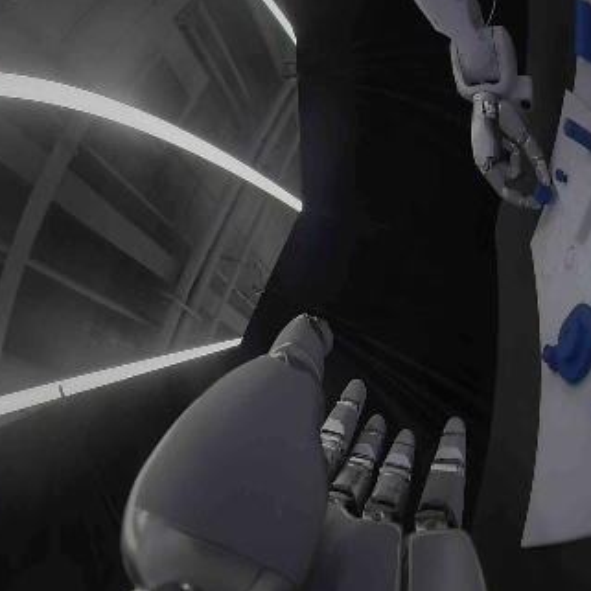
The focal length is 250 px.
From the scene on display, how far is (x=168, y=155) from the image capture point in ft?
7.559

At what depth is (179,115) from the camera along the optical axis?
2.294 metres

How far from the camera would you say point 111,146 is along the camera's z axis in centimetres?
183.3

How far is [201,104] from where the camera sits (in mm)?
2458

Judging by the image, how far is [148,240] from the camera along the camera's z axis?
220.8 centimetres

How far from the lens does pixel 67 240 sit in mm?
1659

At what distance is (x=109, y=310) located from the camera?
2089mm

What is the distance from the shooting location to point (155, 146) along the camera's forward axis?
2.176 m

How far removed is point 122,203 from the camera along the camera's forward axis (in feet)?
6.671
